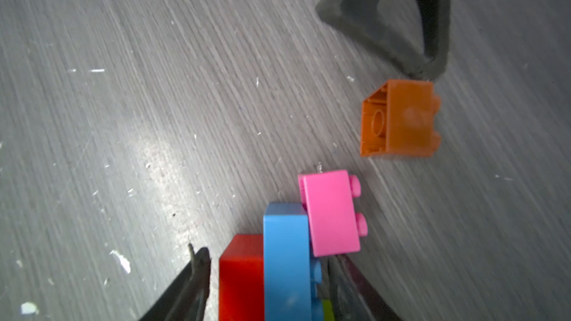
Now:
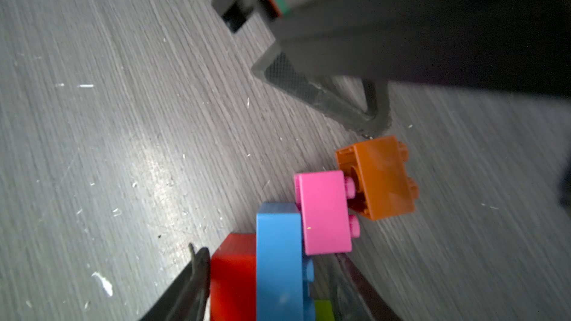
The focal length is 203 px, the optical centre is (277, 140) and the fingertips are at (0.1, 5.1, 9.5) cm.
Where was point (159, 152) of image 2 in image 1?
[170, 132]
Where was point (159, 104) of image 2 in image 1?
[169, 85]
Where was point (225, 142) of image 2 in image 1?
[235, 121]
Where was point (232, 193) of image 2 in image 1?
[244, 171]
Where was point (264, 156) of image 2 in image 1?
[274, 134]
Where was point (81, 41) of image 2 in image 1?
[90, 27]
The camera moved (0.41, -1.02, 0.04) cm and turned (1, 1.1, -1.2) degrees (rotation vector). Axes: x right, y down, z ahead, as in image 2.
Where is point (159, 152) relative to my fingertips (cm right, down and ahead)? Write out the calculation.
In image 1: (170, 132)
Lens distortion: small, but non-square pixels can throw off triangulation
Depth: about 12.6 cm
Right of the camera = (x - centre x) * depth / focal length = (159 - 277) * 12.6 / 203 = -7.3 cm
Down from the camera = (y - centre y) * depth / focal length = (152 - 140) * 12.6 / 203 = 0.7 cm
Offset = (right, down, depth) - fingertips = (-7.3, 0.7, 12.6) - (0.1, 5.1, 9.5) = (-7.4, -4.4, 3.1) cm
Between the fingers? no
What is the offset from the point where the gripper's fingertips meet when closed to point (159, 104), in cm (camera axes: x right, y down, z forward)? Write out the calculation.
In image 1: (169, 85)
Lens distortion: small, but non-square pixels can throw off triangulation
Depth: about 13.0 cm
Right of the camera = (x - centre x) * depth / focal length = (159 - 277) * 13.0 / 203 = -7.6 cm
Down from the camera = (y - centre y) * depth / focal length = (104 - 140) * 13.0 / 203 = -2.3 cm
Offset = (right, down, depth) - fingertips = (-7.6, -2.3, 13.0) - (0.1, 5.1, 9.5) = (-7.7, -7.4, 3.5) cm
Between the fingers? no
